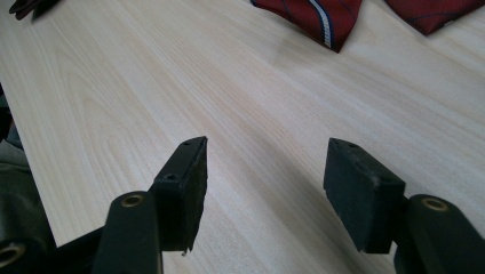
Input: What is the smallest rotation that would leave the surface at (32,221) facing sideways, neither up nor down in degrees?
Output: 41 deg.
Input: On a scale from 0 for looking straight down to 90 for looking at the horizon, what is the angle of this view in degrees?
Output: 26 deg.
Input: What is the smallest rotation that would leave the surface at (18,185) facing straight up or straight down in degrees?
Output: 57 deg.
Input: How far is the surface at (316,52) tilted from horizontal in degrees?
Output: 0 deg.
